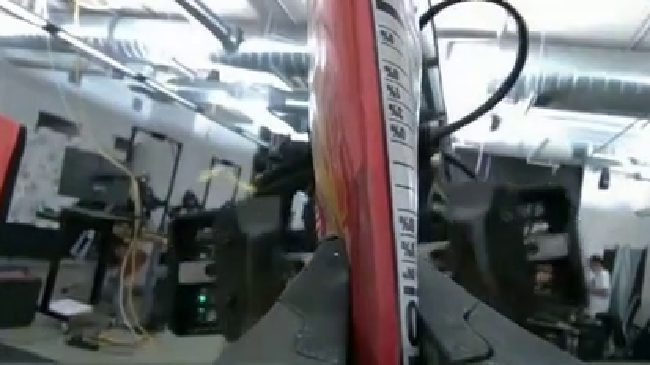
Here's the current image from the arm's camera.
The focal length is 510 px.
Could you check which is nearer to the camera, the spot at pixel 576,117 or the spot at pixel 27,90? the spot at pixel 576,117
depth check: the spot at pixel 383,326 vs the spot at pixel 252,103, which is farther the spot at pixel 252,103
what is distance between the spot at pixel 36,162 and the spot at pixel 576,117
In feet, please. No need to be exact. 17 ft
